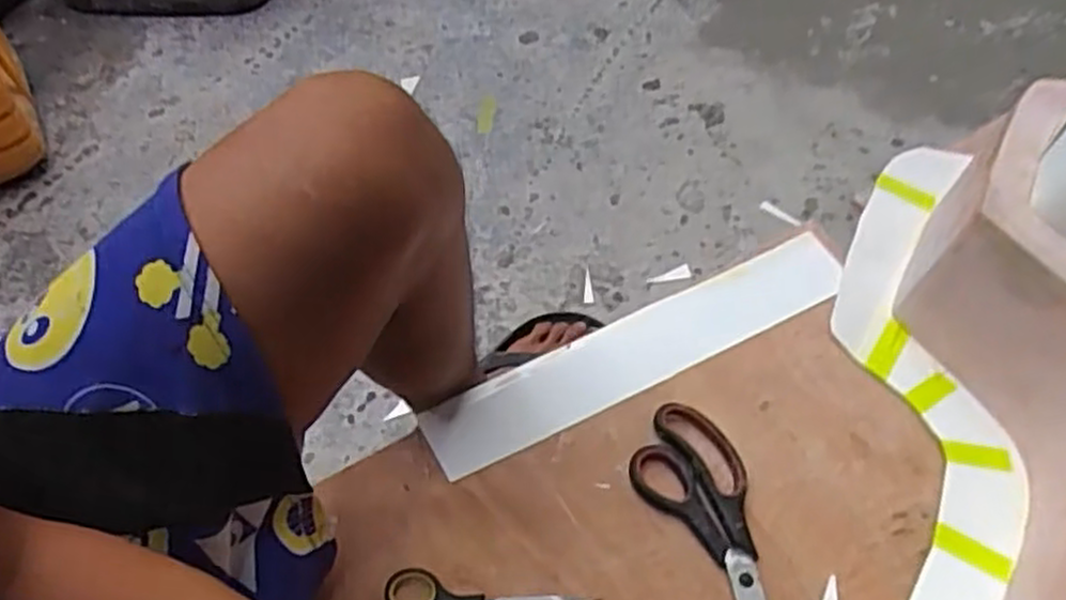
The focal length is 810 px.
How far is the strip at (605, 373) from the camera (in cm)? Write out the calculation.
Edges: (431, 450), (836, 259)
Actual size ~ 34.3 cm
Size in the image = sqrt((836 - 431)**2 + (450 - 259)**2) = 448 px
Distance = focal length * actual size / size in the image = 810 * 34.3 / 448 = 62.0 cm
